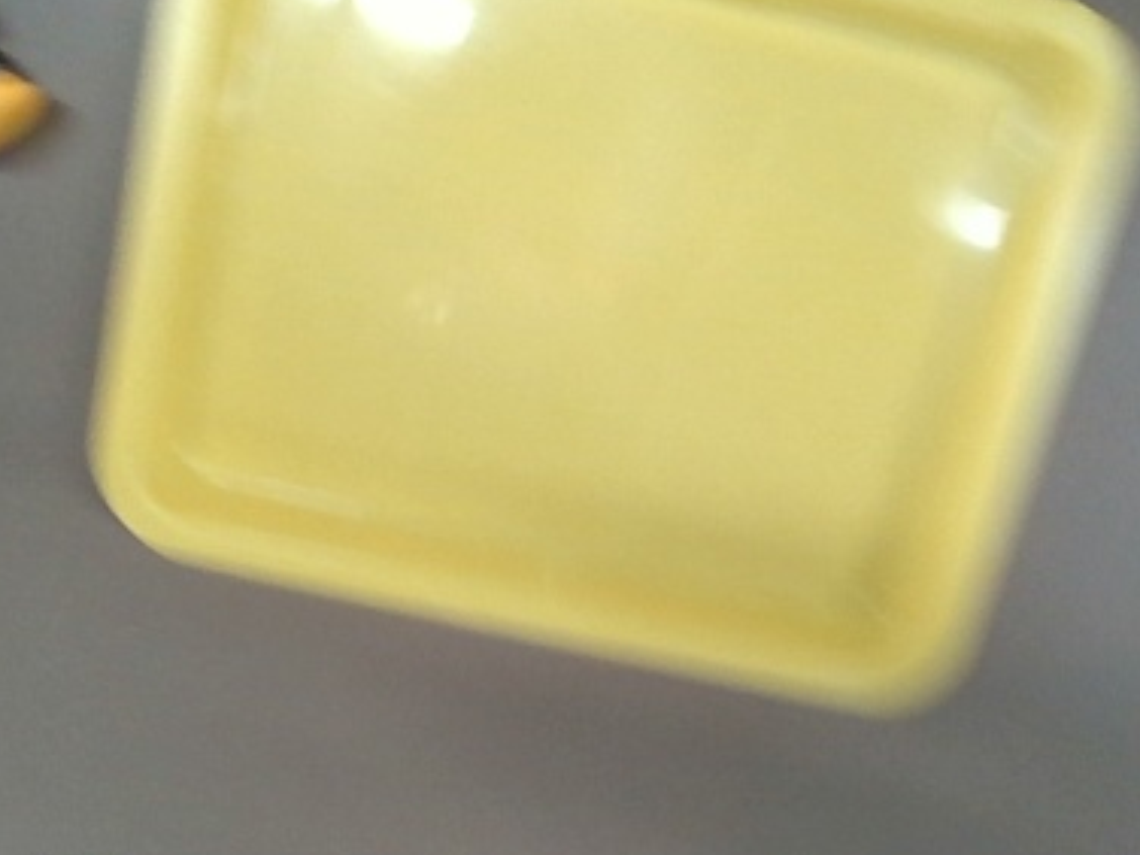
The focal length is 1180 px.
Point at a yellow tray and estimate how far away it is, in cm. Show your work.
Location: (613, 250)
Endpoints: (134, 156), (1066, 378)
Size in pixels = √((1066 - 134)² + (378 - 156)²) = 958 px
Real size ≈ 35.0 cm
Distance from the camera = focal length × real size / size in pixels = 1180 × 35.0 / 958 = 43.1 cm
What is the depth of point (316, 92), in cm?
42.2
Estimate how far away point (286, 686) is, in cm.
46.9
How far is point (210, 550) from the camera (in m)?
0.439
